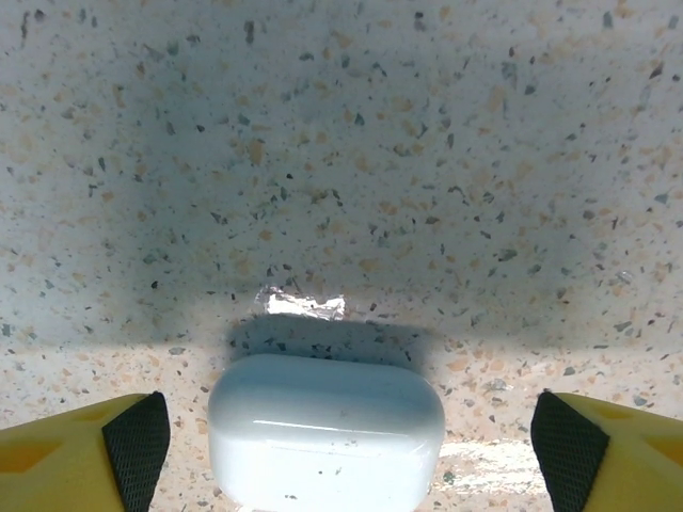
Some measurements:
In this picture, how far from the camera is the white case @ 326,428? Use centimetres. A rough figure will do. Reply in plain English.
The camera sees the white case @ 326,428 at a depth of 10 cm.
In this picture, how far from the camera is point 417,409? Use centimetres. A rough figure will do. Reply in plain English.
The camera sees point 417,409 at a depth of 10 cm.
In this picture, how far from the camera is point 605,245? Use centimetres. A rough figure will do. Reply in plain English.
The camera sees point 605,245 at a depth of 10 cm.
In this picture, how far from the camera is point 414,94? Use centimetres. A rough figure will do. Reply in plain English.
The camera sees point 414,94 at a depth of 9 cm.
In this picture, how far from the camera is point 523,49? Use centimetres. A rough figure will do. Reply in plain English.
The camera sees point 523,49 at a depth of 9 cm.
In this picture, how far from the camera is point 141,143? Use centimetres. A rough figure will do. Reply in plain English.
The camera sees point 141,143 at a depth of 9 cm.
